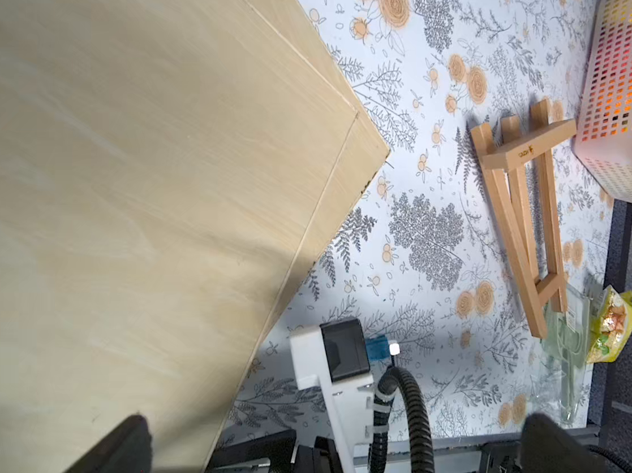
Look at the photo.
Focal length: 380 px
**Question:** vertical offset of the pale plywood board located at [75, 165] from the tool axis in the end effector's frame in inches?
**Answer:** up 0.7 inches

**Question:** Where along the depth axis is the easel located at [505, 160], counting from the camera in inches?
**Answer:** 15.8 inches

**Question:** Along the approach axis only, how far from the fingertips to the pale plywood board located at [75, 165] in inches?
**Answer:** 5.1 inches

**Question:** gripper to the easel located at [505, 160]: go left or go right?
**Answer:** right

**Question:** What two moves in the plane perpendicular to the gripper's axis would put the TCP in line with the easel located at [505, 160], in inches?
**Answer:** right 7.2 inches / down 1.8 inches

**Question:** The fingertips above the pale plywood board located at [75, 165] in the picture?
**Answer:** no

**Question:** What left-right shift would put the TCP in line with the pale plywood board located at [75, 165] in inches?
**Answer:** left 5.4 inches

